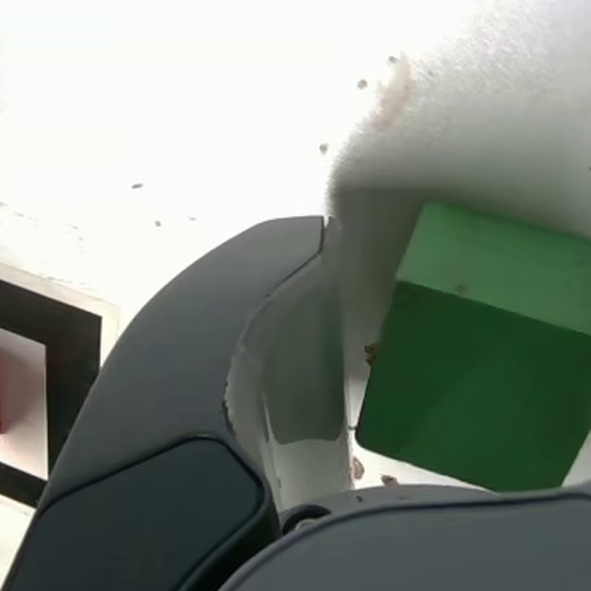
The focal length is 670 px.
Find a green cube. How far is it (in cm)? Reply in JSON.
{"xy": [501, 344], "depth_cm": 11.3}
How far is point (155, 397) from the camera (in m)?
0.08
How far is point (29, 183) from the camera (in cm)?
17.3
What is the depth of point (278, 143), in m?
0.15
